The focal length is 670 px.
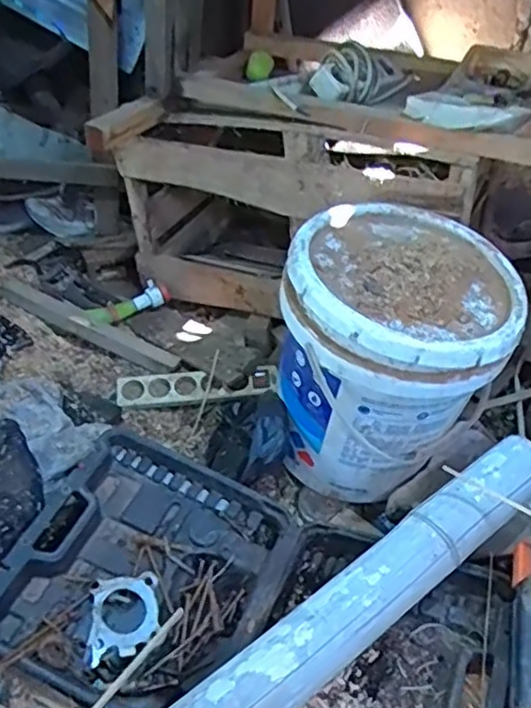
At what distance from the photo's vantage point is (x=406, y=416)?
0.837 meters

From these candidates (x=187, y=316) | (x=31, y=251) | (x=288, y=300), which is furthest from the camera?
(x=31, y=251)

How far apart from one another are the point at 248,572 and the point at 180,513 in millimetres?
117

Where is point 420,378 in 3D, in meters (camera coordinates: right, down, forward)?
(0.177, 0.029, 0.764)

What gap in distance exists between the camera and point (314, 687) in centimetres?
66.1

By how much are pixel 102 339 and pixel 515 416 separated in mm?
741

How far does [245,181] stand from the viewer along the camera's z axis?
1.080 meters

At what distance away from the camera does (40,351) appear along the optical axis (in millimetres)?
1144

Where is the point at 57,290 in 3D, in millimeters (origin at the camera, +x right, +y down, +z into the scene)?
(-392, -118, 1294)

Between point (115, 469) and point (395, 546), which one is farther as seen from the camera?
point (115, 469)

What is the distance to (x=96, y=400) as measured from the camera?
1085 mm

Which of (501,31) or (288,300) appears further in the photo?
(501,31)

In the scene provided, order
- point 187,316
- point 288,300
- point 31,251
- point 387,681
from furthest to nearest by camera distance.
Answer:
point 31,251 > point 187,316 > point 288,300 > point 387,681

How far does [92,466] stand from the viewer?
852mm

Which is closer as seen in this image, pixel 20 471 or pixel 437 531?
pixel 437 531

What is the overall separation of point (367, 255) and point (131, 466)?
41.6cm

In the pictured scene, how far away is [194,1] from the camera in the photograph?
1.321 m

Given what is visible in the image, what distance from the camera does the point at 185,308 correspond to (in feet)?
4.291

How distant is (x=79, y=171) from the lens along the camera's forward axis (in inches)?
56.00

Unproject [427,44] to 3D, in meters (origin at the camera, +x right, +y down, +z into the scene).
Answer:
(0.333, -0.632, 1.412)

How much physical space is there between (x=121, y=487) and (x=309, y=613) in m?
0.322

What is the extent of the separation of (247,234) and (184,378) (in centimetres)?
54.2

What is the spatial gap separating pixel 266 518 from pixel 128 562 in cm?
18.9
